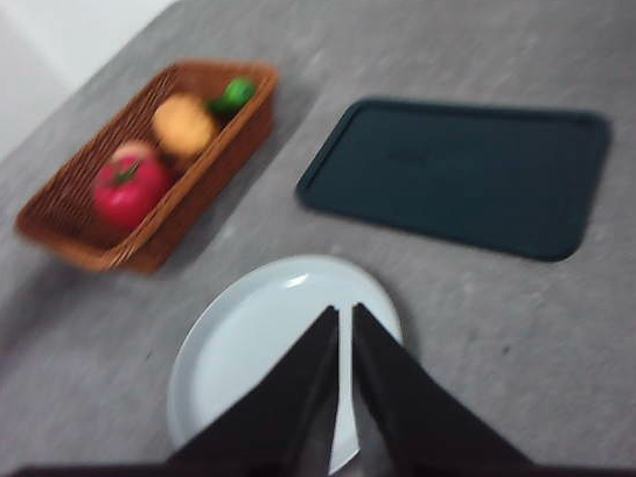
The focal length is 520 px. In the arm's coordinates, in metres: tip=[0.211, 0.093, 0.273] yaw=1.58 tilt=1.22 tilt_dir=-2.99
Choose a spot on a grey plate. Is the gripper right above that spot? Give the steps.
Grey plate: at (251, 356)
Where the gripper would land: below the image
Offset right in the image ~ -0.165 m
Offset up in the image ~ 0.151 m
Image right, in the arm's axes = (cos(yaw), sin(yaw)) = (cos(1.58), sin(1.58)) = (-0.009, 1.000)
Image up, in the arm's axes = (-sin(yaw), cos(yaw)) = (-1.000, -0.009)
Move = offset right * image right + offset up * image up = -0.165 * (-0.009, 1.000) + 0.151 * (-1.000, -0.009) = (-0.150, -0.166) m
Goal = tip + move = (0.211, 0.093) + (-0.150, -0.166) = (0.061, -0.073) m
Length of the move = sqrt((-0.150)**2 + (-0.166)**2) = 0.224 m
Lined up (within 0.02 m)? 0.224 >= 0.02, so no
